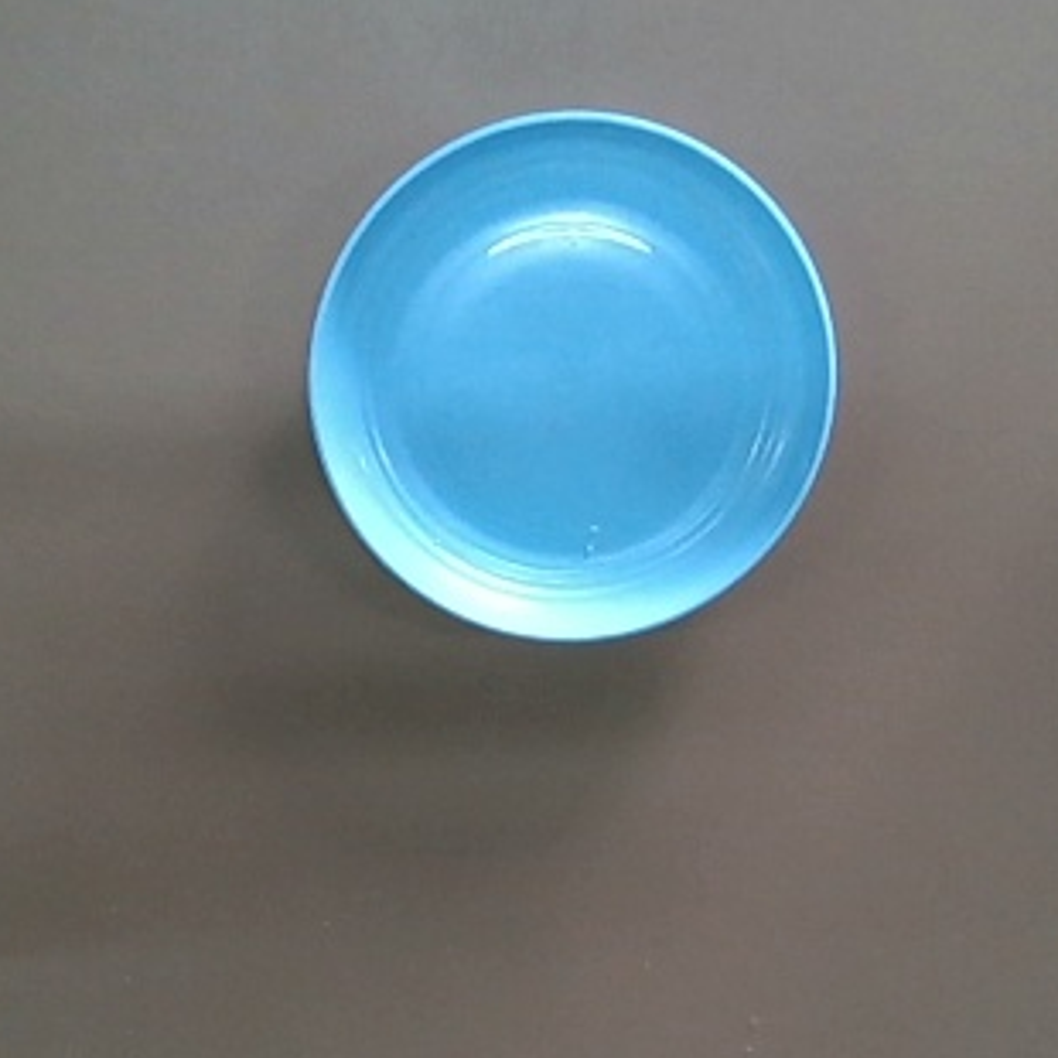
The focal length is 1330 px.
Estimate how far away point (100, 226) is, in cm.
49.4
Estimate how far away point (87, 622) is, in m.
0.544
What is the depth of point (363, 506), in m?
0.512
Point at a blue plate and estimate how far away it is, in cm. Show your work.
Pixel: (575, 339)
Edge pixels: (573, 114), (573, 639)
Size in the image = 639 − 114 = 525 px
Real size ≈ 19.6 cm
Distance = focal length × real size ÷ size in the image = 1330 × 19.6 ÷ 525 = 49.7 cm
